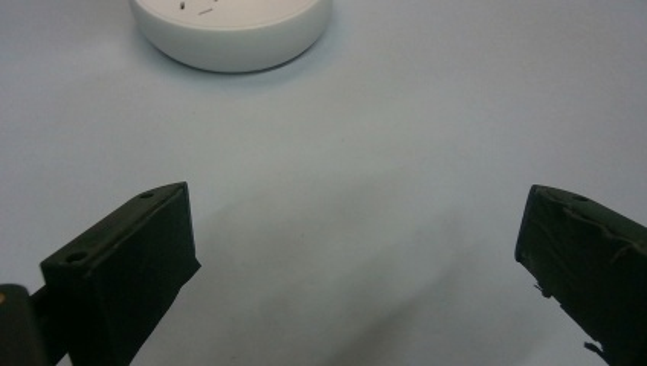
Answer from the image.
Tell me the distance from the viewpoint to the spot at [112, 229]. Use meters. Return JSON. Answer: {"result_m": 0.066}
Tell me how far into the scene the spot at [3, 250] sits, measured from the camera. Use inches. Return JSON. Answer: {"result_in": 5.2}
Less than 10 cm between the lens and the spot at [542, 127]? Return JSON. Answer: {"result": false}
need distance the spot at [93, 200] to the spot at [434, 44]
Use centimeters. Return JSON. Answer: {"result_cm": 21.4}
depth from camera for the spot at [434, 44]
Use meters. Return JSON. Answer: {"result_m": 0.218}
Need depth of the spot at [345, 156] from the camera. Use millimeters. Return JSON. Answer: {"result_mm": 166}
